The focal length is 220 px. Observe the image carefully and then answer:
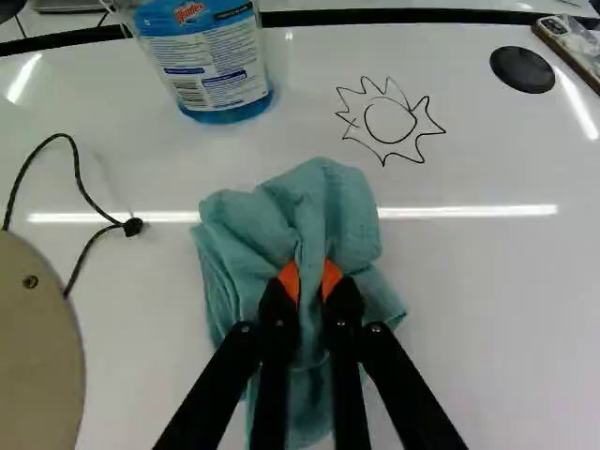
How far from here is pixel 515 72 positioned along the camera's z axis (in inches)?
11.31

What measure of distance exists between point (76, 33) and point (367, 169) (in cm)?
48.4

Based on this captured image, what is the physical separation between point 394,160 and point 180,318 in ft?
0.882

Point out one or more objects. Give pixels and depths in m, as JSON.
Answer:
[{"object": "drawn sun", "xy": [390, 123], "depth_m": 0.266}, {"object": "green towel", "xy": [324, 206], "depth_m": 0.162}]

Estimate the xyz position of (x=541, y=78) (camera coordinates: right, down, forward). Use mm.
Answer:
(312, -206, 285)

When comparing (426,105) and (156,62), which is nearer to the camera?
(156,62)

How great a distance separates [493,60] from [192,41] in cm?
37.3

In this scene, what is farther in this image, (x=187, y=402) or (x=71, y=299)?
(x=71, y=299)

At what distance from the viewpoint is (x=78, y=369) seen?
18.5 centimetres

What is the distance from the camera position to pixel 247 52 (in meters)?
0.205

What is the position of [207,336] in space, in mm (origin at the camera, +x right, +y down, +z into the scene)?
(-88, 91, 196)

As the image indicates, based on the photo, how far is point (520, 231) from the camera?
22.4cm

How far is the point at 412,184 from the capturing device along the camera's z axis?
0.241 m

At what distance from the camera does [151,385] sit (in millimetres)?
184

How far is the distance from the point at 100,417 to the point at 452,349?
11.90 inches

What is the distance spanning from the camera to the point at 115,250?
220 millimetres

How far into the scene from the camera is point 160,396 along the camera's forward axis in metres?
0.182
